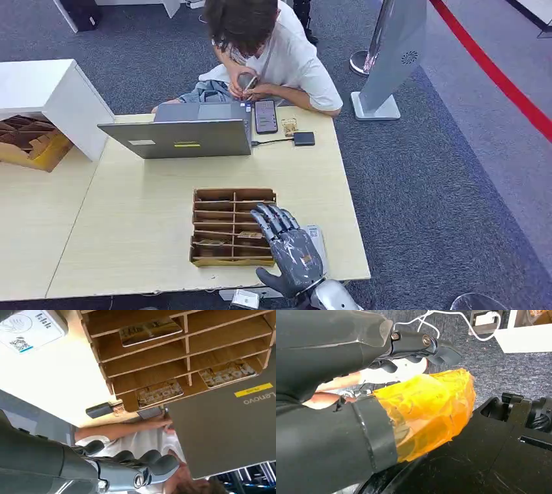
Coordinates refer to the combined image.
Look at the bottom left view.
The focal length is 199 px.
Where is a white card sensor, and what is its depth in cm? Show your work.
Pixel: (30, 327)
Opposite edges: (1, 342), (59, 315)
Span in pixels = √((59 − 1)² + (342 − 315)²) = 64 px
True span ≈ 8.5 cm
Distance from the camera = focal length × true span / span in pixels = 199 × 8.5 / 64 = 26.4 cm
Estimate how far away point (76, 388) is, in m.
0.453
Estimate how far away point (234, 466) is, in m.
0.338
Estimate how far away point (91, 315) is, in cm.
21.6
